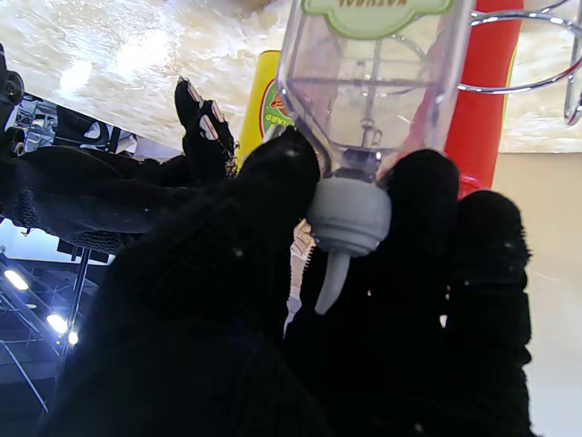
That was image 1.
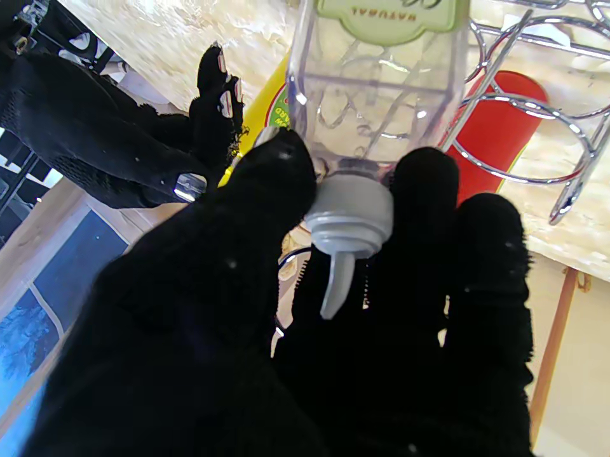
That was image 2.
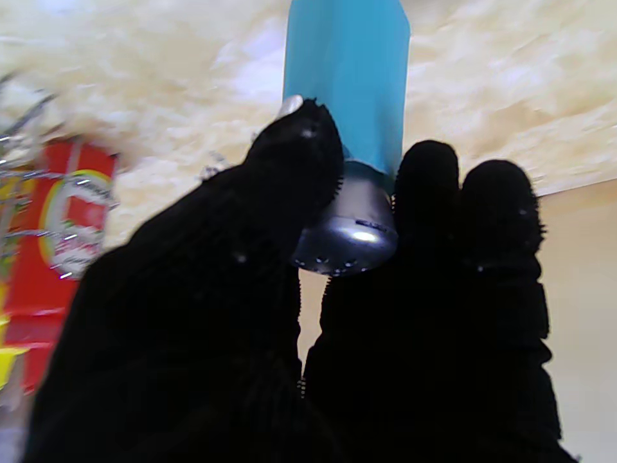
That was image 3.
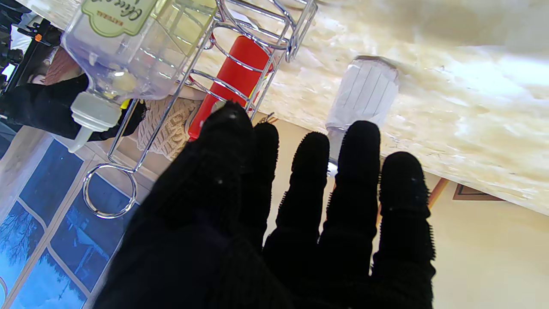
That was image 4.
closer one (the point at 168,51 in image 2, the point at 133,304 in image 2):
point at 133,304 in image 2
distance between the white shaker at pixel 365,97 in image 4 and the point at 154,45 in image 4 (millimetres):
140
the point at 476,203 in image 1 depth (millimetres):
100
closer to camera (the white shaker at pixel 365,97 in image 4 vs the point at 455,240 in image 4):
white shaker at pixel 365,97 in image 4
